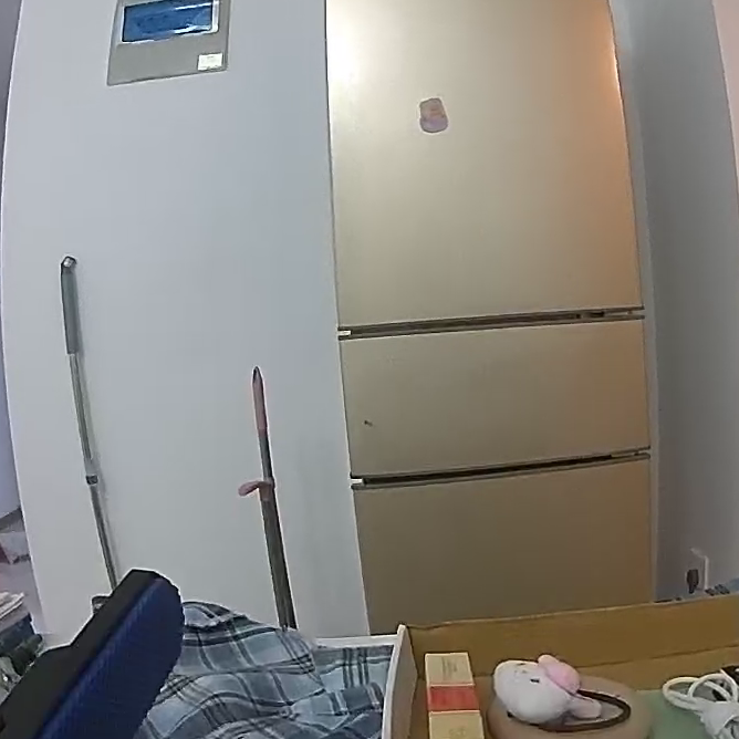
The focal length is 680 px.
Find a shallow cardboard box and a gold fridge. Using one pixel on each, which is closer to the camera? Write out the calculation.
Shallow cardboard box: at (636, 646), depth: about 40.9 cm
Gold fridge: at (482, 187), depth: about 111.2 cm
Depths: 40.9 < 111.2
Closer: shallow cardboard box
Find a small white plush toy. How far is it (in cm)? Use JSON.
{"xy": [538, 691], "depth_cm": 28.0}
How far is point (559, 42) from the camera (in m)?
1.113
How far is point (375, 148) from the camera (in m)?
1.083
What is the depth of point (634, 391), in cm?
117.0
